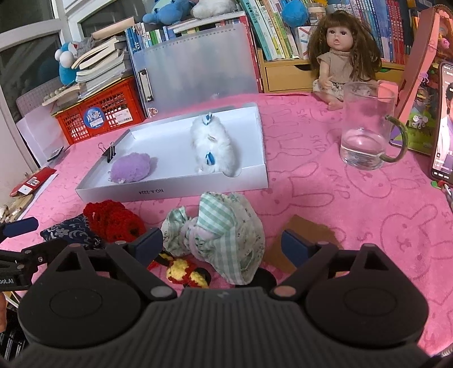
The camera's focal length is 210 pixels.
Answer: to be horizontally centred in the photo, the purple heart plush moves right.
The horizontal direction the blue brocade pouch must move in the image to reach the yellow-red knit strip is right.
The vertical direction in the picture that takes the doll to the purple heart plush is down.
